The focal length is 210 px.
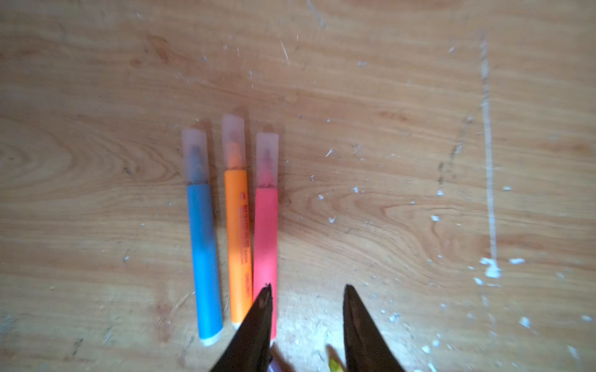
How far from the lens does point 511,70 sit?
0.556ft

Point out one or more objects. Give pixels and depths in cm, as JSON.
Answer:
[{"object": "capped blue pen", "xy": [203, 257], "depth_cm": 13.8}]

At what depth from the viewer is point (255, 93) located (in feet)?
0.518

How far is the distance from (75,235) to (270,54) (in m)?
0.185

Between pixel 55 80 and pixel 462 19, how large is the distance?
1.031 feet

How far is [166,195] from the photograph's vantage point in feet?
0.496

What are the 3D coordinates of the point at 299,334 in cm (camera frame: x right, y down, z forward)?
(-0.3, 10.5, 15.1)

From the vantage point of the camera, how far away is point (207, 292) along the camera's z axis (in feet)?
0.451

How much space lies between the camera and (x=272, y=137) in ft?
0.511

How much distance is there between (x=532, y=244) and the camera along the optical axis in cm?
16.3

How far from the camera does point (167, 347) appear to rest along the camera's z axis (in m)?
0.146

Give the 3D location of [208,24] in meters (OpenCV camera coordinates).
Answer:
(-0.072, -0.110, 0.159)

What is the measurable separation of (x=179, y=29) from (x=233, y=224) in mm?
143

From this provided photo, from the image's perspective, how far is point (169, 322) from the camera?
0.482ft

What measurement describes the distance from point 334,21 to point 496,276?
0.731 ft
